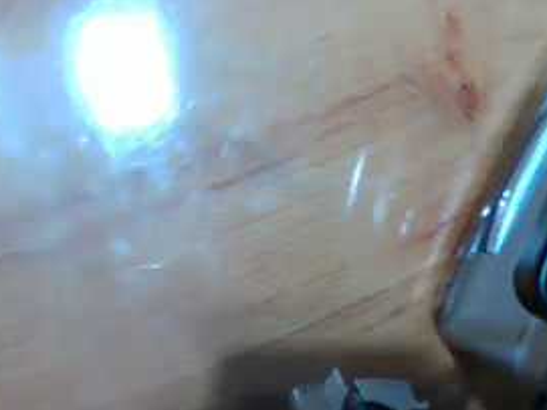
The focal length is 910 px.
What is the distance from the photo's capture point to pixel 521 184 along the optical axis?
15.79 inches

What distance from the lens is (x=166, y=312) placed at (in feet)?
1.385

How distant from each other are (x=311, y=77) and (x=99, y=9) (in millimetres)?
103

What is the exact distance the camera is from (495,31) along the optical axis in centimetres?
43.9

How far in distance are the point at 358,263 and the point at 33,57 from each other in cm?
17.9

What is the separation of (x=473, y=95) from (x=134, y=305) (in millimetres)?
186

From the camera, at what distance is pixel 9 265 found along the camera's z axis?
1.353 feet

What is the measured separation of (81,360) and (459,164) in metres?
0.199

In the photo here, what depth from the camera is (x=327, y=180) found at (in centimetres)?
43.1

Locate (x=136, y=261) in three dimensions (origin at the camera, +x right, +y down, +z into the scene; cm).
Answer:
(-6.4, 2.6, 42.0)

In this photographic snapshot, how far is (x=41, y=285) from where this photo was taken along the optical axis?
0.414 metres

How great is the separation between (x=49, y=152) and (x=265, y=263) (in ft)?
0.370

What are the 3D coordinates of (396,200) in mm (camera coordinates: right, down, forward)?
(57, -2, 435)

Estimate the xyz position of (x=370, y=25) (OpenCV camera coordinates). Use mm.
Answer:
(45, -84, 431)

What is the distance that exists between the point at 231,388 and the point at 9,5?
0.205m

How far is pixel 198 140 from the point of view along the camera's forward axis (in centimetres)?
42.3

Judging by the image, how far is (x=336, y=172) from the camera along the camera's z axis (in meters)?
0.431

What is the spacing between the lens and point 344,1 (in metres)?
0.430
